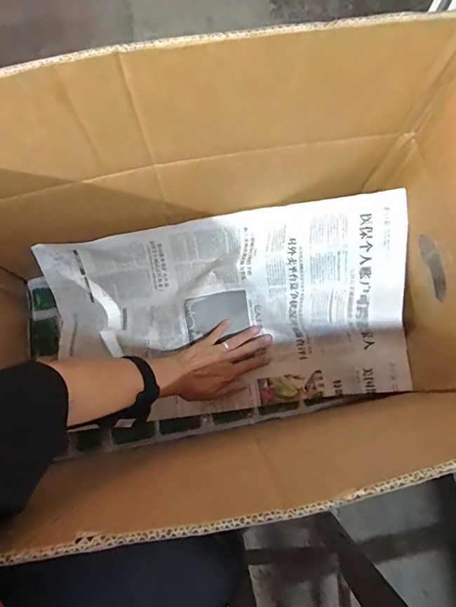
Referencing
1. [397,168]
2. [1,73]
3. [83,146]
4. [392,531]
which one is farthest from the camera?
[392,531]

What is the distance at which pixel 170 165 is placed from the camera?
479mm

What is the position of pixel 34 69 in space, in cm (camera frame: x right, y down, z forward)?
(-15.5, -18.8, 31.8)

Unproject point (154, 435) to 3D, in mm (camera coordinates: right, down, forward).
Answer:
(-118, 213, 638)

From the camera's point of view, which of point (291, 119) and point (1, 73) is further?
point (291, 119)

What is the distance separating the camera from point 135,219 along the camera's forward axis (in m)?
0.58

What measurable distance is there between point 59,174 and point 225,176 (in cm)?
20.2

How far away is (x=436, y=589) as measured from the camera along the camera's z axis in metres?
0.88

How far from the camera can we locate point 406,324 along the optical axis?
0.59m

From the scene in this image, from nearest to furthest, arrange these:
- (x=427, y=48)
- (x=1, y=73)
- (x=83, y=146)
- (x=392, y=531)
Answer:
(x=1, y=73) → (x=427, y=48) → (x=83, y=146) → (x=392, y=531)

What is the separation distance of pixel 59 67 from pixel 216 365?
41.4 centimetres

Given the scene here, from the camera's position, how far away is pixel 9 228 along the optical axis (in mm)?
530

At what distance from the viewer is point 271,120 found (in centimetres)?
43.0

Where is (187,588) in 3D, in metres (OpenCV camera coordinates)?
(-0.045, 0.317, 0.441)

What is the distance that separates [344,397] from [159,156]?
0.45 metres

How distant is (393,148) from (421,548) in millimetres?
918

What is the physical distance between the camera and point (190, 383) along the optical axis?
56.7 centimetres

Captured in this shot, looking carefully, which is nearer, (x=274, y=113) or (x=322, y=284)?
(x=274, y=113)

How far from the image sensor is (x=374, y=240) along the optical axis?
0.55 meters

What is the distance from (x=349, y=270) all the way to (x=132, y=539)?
453mm

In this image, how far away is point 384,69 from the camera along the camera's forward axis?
14.86 inches

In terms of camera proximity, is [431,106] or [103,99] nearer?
[103,99]

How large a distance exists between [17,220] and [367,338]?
1.721 feet
